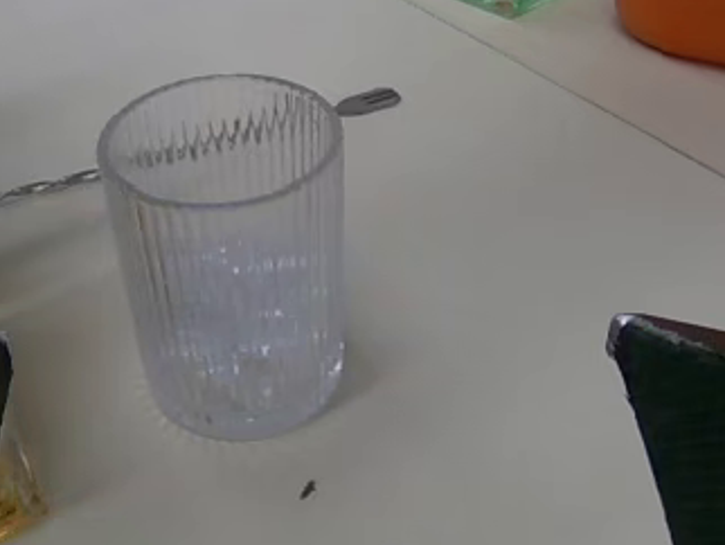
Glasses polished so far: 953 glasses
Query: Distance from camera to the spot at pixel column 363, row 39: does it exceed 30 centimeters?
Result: yes
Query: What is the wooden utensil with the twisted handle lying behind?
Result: It's metal, not wooden, and lies behind the tumbler.
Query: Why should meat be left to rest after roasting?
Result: Resting helps the meat hold on to its juices when it is sliced.
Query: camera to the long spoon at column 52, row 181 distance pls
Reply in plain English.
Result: From where the picture was taken, the long spoon at column 52, row 181 is about 37.3 centimeters away.
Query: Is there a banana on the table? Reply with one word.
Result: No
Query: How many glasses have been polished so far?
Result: 953 glasses
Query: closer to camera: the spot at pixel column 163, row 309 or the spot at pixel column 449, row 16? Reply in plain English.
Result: Out of the spot at pixel column 163, row 309 and the spot at pixel column 449, row 16, closest to the camera is the spot at pixel column 163, row 309.
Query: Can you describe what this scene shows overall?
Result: A clear ribbed tumbler stands on a pale tabletop, with a thin twisted metal utensil lying behind it. Dark gripper fingers show at the edges, and parts of an orange object and a green one are visible at the top right. A small dark speck lies on the table in front of the tumbler.
